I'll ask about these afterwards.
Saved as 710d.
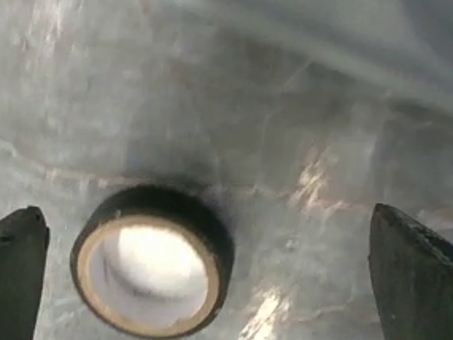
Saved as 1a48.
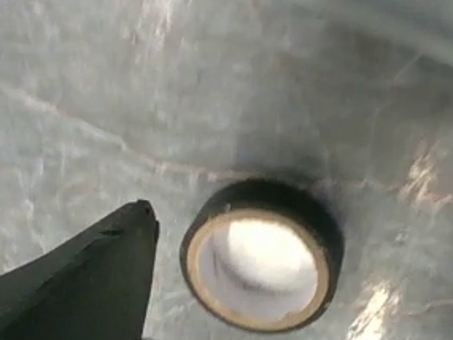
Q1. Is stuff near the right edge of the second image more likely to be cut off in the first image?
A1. no

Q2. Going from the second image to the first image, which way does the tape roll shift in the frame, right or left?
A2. left

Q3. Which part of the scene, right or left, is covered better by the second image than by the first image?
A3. left

